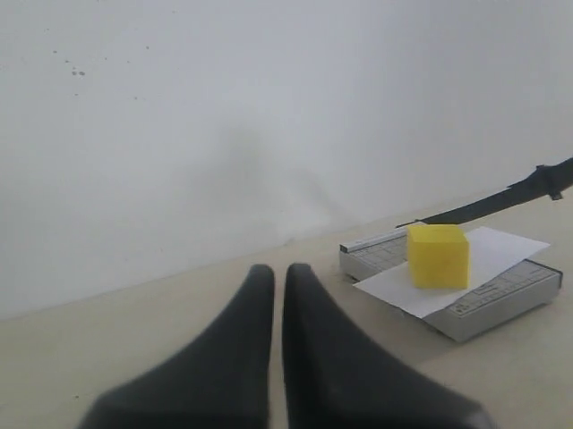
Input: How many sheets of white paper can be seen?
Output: There is one sheet of white paper.
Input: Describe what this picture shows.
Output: A yellow block and a white sheet rest on a grey, box-like object on a beige surface, with a long dark object behind them, a plain pale wall in the background and dark gripper fingers in the foreground.
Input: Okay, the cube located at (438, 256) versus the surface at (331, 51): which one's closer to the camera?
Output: cube located at (438, 256)
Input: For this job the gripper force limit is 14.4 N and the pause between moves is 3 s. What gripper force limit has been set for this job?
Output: The gripper force limit is 14.4 N.
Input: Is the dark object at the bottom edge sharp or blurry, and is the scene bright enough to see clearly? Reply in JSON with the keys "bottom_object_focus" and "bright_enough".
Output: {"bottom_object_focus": "blurry", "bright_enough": true}
